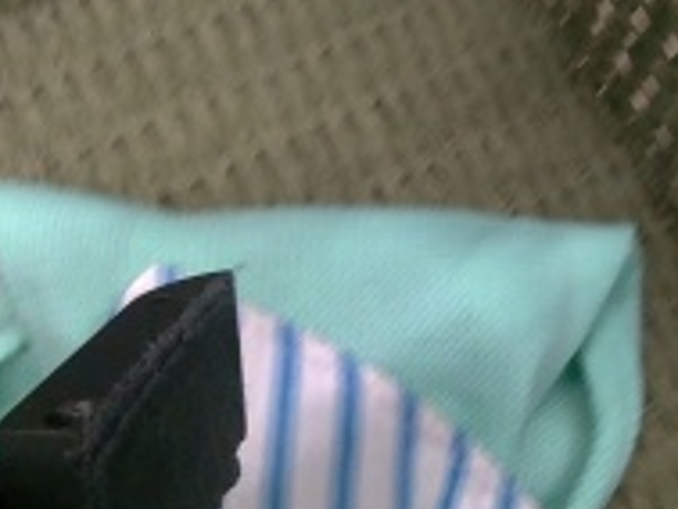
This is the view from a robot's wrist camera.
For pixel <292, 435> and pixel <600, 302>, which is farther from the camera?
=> pixel <600, 302>
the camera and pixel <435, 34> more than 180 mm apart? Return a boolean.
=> True
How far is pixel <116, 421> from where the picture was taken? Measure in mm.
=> 71
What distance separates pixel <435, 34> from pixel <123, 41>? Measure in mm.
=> 100
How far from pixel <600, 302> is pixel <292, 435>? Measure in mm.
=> 86
